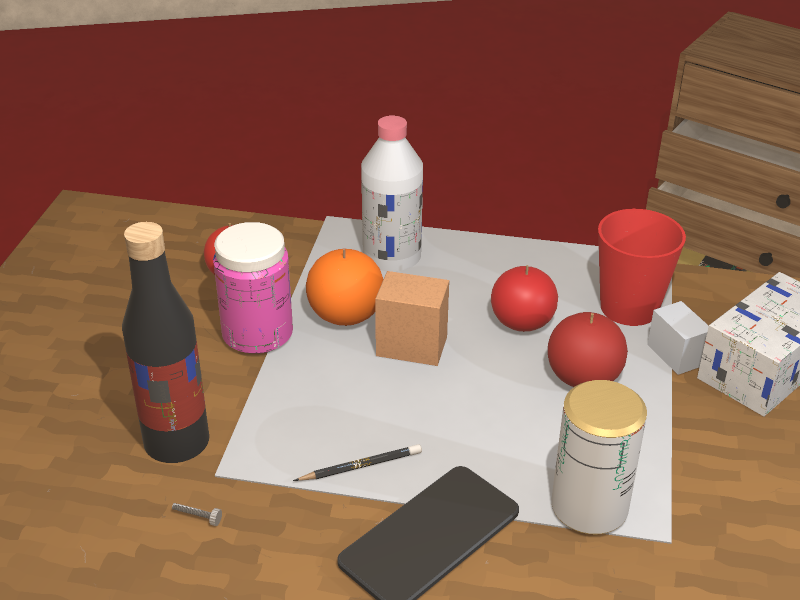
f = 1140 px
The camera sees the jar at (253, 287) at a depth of 42.8 inches.
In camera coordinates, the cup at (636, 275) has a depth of 44.6 inches.
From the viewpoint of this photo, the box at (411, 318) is 43.4 inches away.
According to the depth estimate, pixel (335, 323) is 45.7 inches from the camera.
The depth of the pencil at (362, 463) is 40.1 inches.
